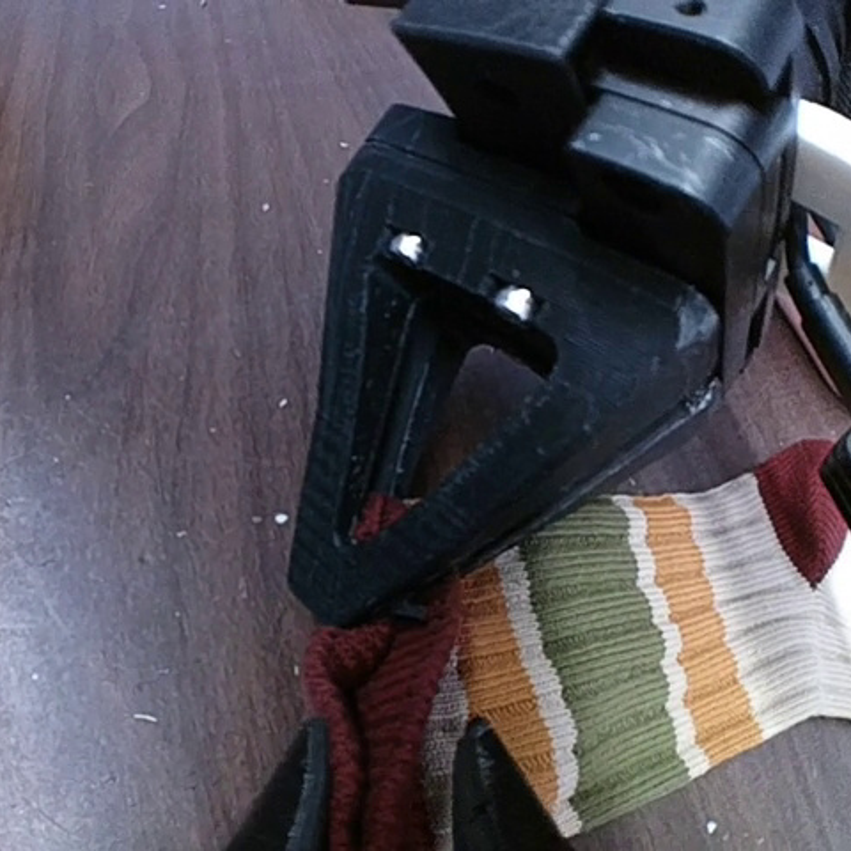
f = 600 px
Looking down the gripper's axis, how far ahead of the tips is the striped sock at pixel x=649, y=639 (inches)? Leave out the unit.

1.5

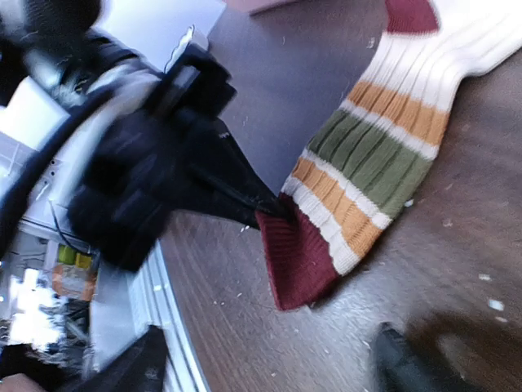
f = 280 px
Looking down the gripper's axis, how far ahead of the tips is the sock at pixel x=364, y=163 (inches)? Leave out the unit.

2.8

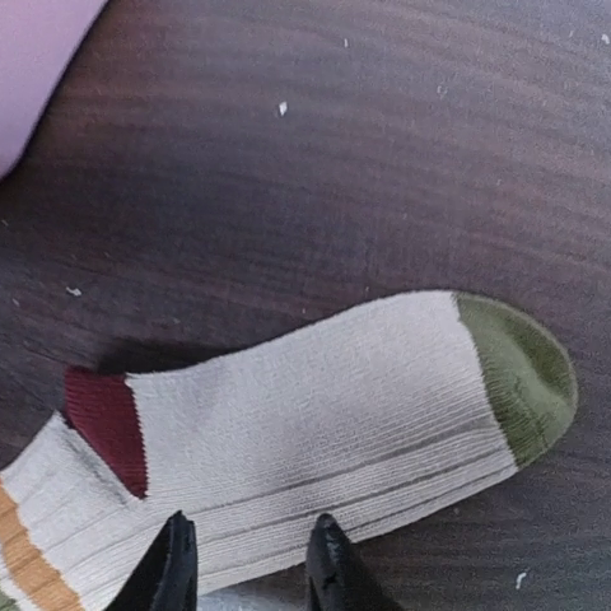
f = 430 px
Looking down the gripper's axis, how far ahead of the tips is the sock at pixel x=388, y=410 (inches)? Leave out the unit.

1.7

